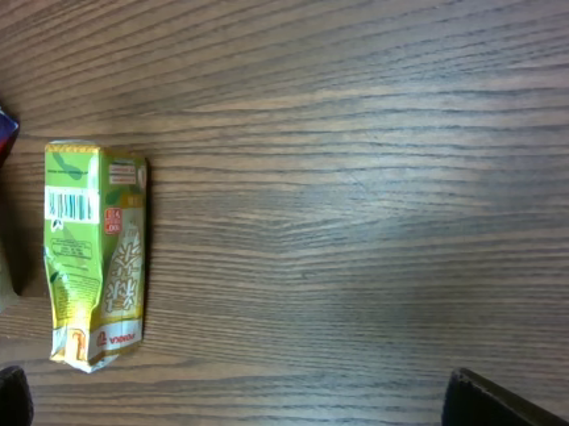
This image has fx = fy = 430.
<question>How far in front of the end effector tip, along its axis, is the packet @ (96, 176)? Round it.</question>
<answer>16 centimetres.</answer>
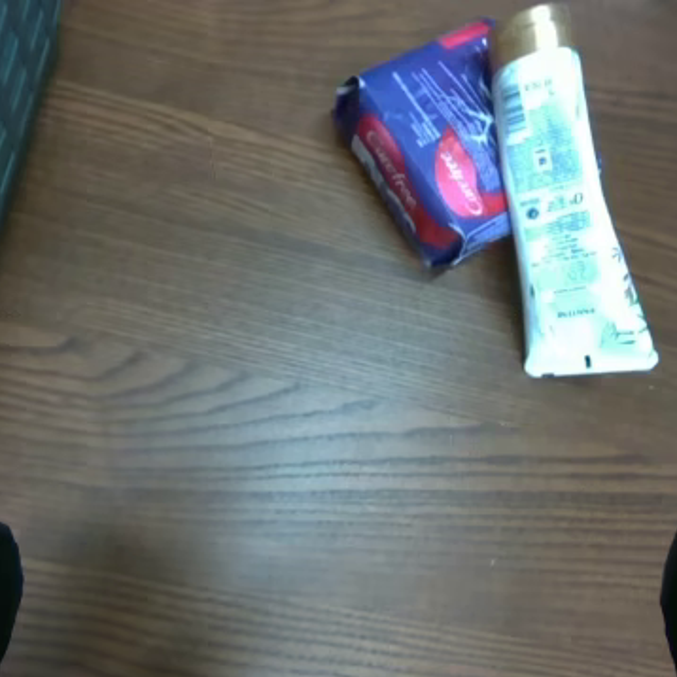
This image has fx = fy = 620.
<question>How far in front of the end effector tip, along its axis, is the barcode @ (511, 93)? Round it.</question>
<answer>30 centimetres.</answer>
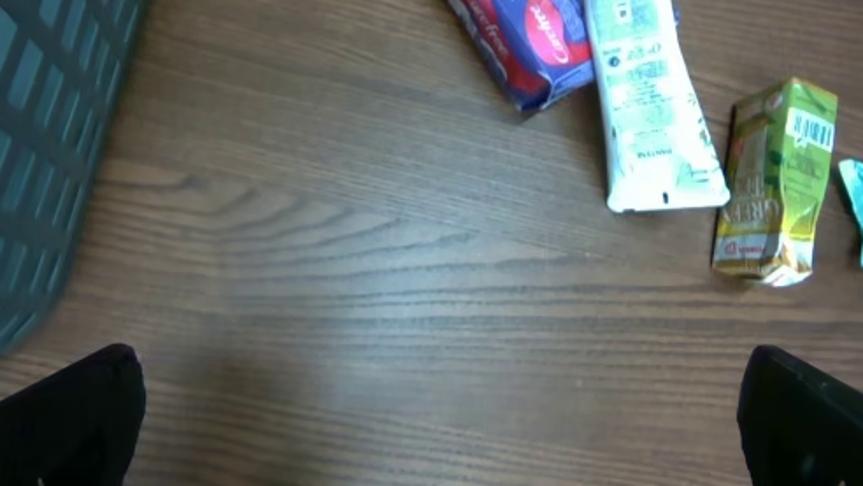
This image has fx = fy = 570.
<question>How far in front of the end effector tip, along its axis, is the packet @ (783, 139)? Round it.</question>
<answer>28 centimetres.</answer>
